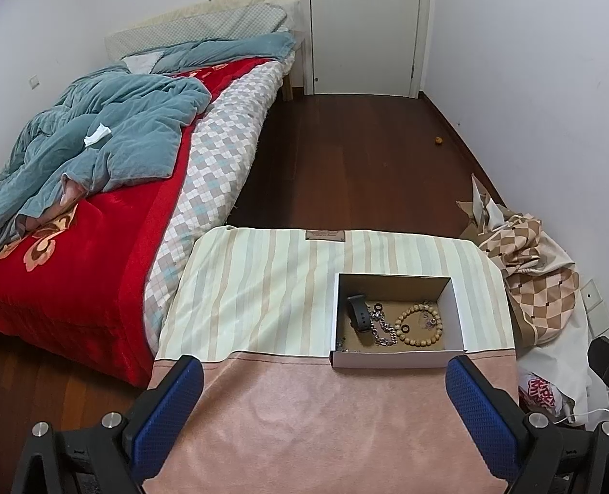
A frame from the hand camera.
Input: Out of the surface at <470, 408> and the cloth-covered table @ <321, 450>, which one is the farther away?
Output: cloth-covered table @ <321, 450>
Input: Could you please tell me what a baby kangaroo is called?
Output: A joey
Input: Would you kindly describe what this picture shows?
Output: A robot's gripper jaws face a cloth-covered surface with an open box of jewellery on it, in a bedroom with an unmade bed and a dark wooden floor.
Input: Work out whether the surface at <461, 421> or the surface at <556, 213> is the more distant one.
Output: surface at <556, 213>
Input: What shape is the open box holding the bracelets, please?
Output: Rectangular
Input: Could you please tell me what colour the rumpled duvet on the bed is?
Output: The rumpled duvet is a greyish teal blue.
